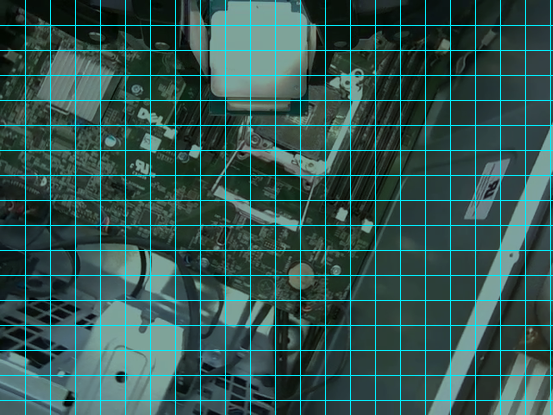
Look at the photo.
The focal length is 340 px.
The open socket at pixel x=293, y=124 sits 26 centimetres from the camera.
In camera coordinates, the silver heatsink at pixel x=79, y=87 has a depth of 25 centimetres.
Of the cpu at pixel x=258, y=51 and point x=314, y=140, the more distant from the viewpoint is point x=314, y=140.
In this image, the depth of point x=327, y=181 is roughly 27 centimetres.
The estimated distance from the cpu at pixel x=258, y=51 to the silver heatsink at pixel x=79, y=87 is 17 centimetres.
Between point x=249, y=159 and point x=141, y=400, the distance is 17 centimetres.
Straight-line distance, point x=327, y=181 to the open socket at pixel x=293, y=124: 5 centimetres.
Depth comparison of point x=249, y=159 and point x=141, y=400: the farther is point x=249, y=159.
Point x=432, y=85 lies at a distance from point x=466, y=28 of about 5 centimetres.
